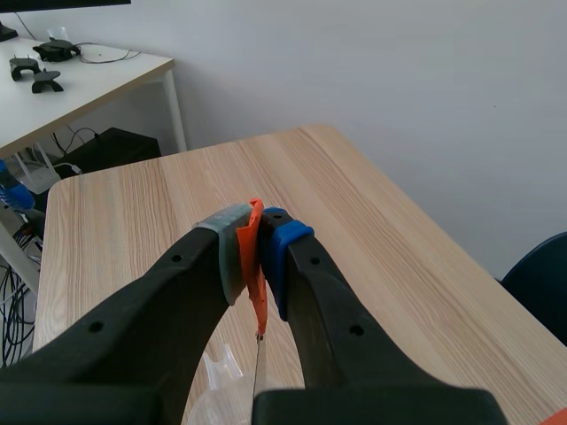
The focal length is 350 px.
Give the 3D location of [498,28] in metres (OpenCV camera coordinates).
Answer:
(0.455, -0.396, 0.744)

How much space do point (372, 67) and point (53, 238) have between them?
82.8 centimetres

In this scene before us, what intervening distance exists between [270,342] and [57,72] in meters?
1.071

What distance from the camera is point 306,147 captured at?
0.745 metres

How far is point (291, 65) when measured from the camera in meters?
1.039

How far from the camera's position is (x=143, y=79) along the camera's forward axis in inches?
44.87

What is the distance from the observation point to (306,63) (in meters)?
1.008

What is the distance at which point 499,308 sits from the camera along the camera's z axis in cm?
46.1

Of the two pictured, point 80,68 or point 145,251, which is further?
point 80,68

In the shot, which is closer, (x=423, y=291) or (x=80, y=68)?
(x=423, y=291)

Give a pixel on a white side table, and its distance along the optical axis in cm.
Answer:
(81, 80), 107.8 cm

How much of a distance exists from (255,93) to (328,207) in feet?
2.285

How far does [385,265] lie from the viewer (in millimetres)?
513

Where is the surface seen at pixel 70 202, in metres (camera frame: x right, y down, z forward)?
(-0.391, -0.015, 0.614)

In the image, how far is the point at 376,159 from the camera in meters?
1.076

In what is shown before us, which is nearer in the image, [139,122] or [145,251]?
[145,251]

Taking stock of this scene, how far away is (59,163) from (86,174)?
24.34 inches

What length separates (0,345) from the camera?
3.704 feet
